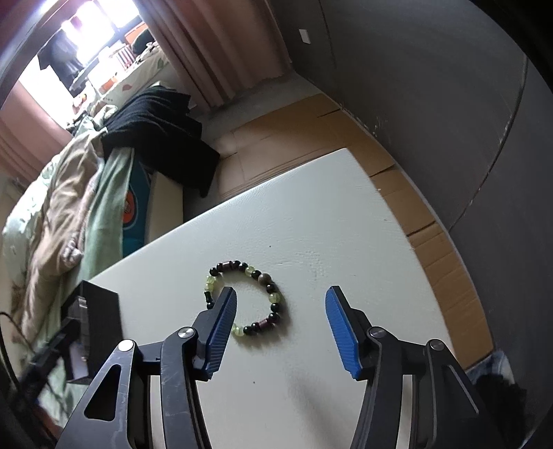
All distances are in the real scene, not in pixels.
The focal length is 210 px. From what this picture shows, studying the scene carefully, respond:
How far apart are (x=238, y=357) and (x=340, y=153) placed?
0.196m

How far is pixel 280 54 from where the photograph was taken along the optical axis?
3.586 feet

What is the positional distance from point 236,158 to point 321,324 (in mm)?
948

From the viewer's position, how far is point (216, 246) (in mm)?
189

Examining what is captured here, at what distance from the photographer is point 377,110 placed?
627 mm

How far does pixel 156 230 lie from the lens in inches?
21.98

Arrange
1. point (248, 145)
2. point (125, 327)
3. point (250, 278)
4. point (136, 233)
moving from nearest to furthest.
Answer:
point (250, 278), point (125, 327), point (136, 233), point (248, 145)

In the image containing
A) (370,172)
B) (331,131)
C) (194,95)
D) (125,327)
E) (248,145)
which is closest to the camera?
(125,327)

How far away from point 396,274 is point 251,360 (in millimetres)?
119

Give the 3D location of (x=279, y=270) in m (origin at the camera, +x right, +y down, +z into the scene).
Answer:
(0.003, 0.035, 0.158)

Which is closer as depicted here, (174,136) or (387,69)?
(387,69)

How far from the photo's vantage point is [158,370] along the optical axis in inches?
2.30

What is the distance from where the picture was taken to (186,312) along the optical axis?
16.9 centimetres

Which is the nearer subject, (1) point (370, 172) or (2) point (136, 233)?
(2) point (136, 233)

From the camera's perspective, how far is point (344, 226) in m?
0.155

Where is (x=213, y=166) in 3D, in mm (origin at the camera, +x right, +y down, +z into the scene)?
(-296, -276, 959)

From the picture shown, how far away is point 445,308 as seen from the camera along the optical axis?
0.407 meters

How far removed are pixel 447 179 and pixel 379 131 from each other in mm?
363

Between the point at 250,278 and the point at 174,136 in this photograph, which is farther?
the point at 174,136

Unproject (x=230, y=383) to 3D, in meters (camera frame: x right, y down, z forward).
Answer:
(-0.036, 0.120, 0.127)

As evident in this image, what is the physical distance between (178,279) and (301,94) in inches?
48.97

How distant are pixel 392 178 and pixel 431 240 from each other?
0.841 ft

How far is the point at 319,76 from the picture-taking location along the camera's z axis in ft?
3.102
